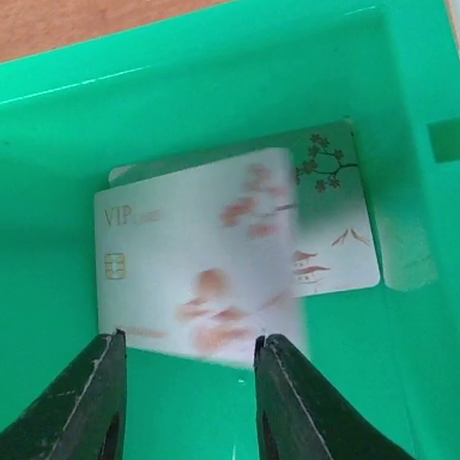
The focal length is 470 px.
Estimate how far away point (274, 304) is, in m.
0.153
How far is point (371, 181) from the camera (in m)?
0.144
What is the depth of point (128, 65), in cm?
9.3
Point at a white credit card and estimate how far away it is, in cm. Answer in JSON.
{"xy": [197, 240], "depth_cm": 16.1}
